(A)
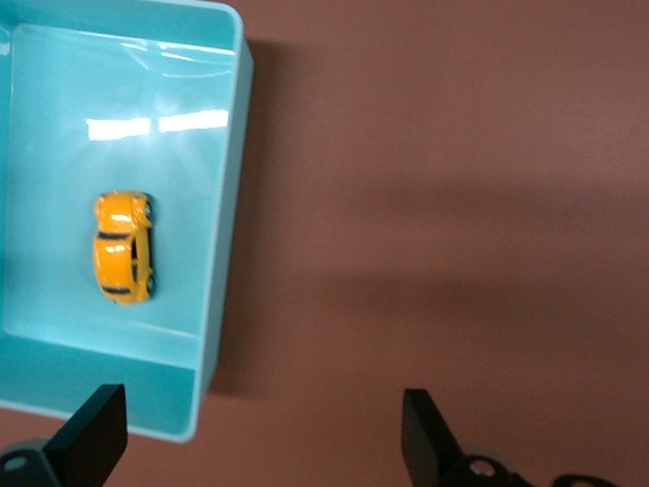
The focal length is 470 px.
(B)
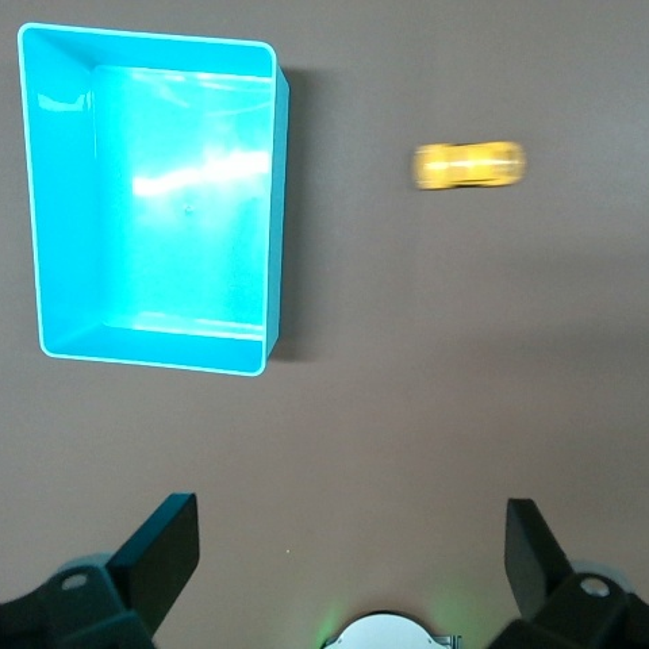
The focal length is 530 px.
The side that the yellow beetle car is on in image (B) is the right.
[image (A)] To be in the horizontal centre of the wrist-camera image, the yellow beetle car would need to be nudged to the right.
